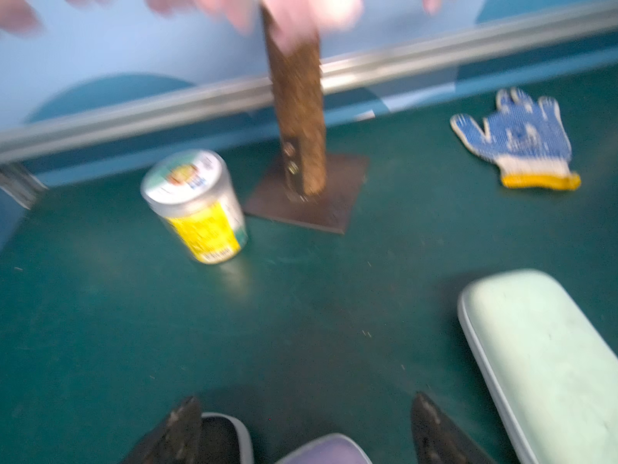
The 3D distance between point column 223, row 306 and the glove at column 519, row 140 comes to 39.3 cm.
The 3D distance between point column 455, row 251 and point column 23, row 278 comes to 49.4 cm.
The 3D distance between point column 9, row 119 and point column 366, row 263 comes to 52.9 cm.
The 3D distance between point column 478, row 344 and point column 103, row 287 comes to 36.2 cm.
Seen from the camera, the glove at column 519, row 140 lies at a depth of 33.4 cm.
The estimated depth of point column 366, row 263 from the camera is 26.1 cm.
Seen from the camera, point column 455, row 251 lies at a depth of 25.9 cm.
Depth comparison of point column 103, row 287 and point column 9, row 119: the farther is point column 9, row 119.
